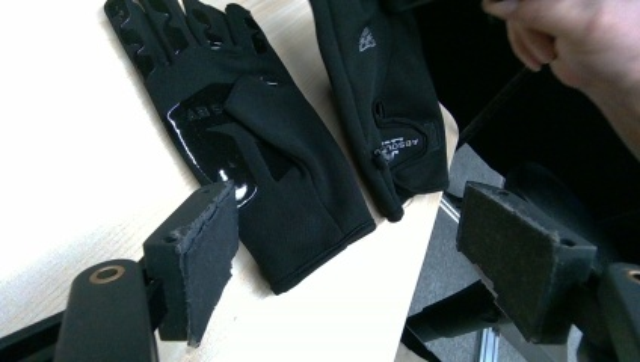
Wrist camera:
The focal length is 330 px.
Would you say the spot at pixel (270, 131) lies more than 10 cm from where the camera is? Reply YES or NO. YES
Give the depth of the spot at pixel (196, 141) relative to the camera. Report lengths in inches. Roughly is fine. 7 in
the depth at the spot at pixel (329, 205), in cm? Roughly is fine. 20 cm
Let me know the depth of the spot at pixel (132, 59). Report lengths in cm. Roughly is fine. 18 cm
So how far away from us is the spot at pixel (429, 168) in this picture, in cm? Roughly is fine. 26 cm
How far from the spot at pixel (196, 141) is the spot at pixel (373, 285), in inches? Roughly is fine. 5 in
